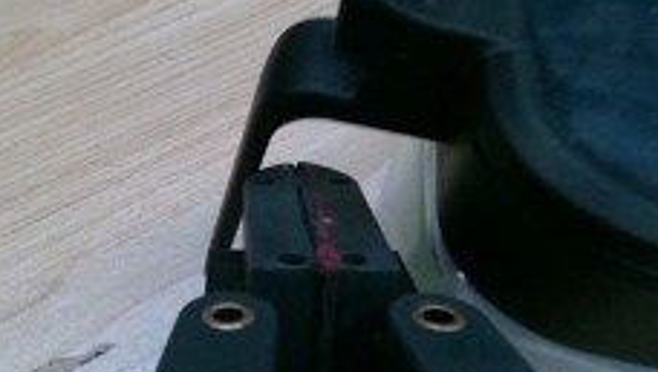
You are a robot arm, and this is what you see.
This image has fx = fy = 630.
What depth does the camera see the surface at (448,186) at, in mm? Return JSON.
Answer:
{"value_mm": 71}
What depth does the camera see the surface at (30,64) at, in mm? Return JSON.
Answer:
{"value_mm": 186}
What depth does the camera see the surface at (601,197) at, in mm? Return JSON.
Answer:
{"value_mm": 69}
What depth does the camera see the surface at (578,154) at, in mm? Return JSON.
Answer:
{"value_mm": 72}
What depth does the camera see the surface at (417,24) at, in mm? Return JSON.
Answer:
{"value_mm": 73}
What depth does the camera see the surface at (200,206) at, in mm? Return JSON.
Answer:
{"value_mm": 162}
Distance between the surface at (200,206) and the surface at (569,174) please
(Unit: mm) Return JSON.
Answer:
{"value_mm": 109}
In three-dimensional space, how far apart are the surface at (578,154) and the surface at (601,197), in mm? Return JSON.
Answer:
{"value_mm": 6}
